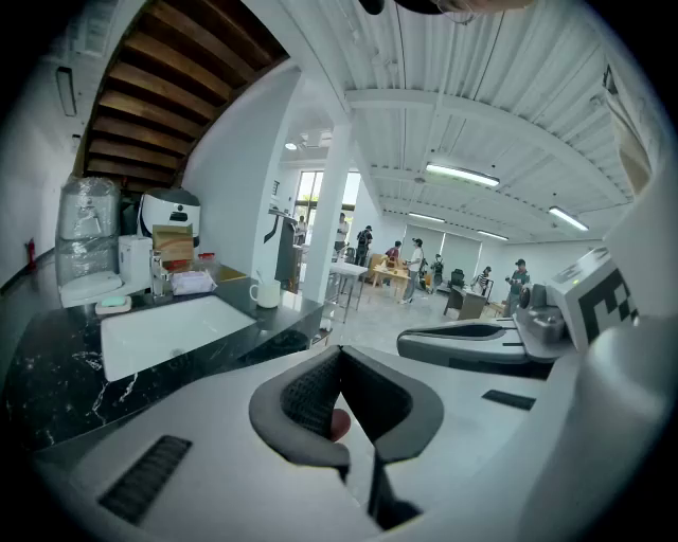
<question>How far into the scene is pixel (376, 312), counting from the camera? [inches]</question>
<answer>approximately 118.0 in</answer>
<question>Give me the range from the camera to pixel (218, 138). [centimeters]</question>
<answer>approximately 124.8 cm</answer>
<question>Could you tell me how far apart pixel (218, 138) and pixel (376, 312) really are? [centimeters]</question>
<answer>approximately 358.8 cm</answer>
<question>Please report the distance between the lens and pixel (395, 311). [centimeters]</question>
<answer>approximately 322.9 cm</answer>
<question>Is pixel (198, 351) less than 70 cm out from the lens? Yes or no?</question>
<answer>yes</answer>
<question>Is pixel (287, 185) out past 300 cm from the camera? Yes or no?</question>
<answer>yes</answer>
